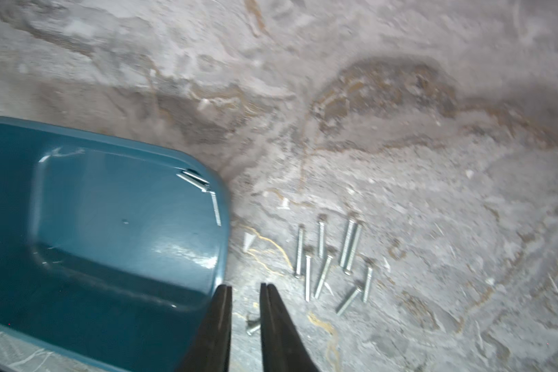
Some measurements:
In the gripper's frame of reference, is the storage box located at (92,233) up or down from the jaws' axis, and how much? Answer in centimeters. You'd move 8.3 centimeters down.
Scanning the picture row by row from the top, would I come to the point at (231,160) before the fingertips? Yes.
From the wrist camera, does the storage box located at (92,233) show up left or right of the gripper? Looks like left.
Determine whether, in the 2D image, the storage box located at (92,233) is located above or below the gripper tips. In the 2D image, the storage box located at (92,233) is above the gripper tips.
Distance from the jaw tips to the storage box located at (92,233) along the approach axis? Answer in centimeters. About 12.8 centimeters, forward only.
